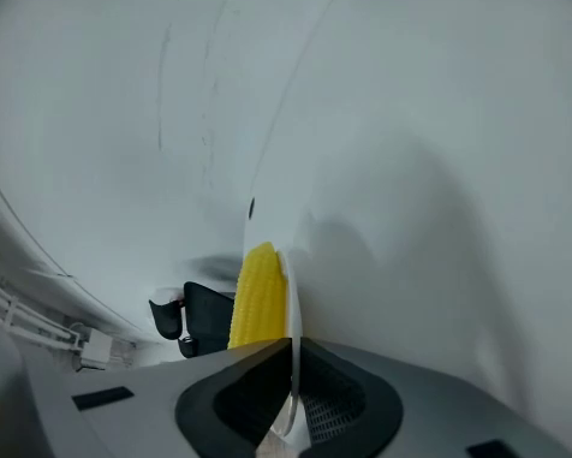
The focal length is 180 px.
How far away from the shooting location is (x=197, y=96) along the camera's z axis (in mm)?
393

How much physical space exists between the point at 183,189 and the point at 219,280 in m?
0.751

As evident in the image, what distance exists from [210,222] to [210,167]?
0.873 ft

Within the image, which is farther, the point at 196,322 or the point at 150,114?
the point at 196,322

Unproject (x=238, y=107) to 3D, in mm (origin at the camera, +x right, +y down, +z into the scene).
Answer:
(-125, -318, 430)

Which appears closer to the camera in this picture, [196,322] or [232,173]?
[232,173]

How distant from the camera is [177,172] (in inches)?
21.61

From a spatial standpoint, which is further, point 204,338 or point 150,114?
point 204,338

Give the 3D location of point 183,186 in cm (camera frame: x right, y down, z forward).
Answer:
(-36.0, -15.3, 59.5)

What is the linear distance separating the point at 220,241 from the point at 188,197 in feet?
0.910

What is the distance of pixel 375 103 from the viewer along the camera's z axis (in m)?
0.107

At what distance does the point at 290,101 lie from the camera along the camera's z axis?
1.085 ft

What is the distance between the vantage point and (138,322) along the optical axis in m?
2.065

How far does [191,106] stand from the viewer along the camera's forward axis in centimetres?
40.8

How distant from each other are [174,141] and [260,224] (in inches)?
14.66

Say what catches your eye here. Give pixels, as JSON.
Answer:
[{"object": "plate", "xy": [289, 305]}, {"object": "corn", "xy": [258, 299]}]

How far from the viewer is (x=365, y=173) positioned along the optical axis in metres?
0.111

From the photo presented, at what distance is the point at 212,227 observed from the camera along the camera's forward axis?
76.5 cm
